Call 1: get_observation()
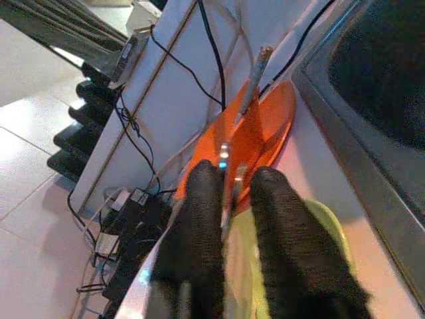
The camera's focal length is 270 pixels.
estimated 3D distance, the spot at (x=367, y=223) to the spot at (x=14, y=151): 90.9 cm
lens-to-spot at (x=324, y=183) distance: 20.5 cm
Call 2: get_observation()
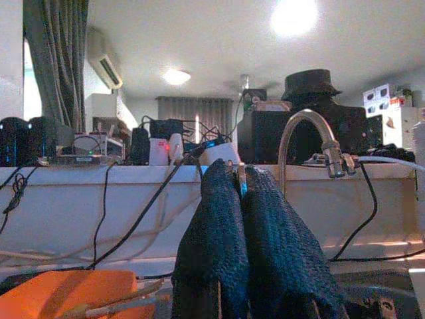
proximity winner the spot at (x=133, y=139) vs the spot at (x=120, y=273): the spot at (x=120, y=273)
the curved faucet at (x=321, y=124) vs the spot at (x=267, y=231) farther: the curved faucet at (x=321, y=124)
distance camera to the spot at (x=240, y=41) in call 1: 46.6 cm
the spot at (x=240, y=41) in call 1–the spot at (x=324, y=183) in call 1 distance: 34.7 cm
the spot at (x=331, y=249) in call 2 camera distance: 61.2 cm
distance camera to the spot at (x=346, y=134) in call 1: 21.8 cm
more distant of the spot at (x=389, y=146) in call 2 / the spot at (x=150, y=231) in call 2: the spot at (x=389, y=146) in call 2
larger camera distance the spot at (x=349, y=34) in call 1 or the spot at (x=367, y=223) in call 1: the spot at (x=349, y=34) in call 1
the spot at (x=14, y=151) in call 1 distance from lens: 76.7 cm
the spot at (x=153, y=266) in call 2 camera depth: 54.4 cm
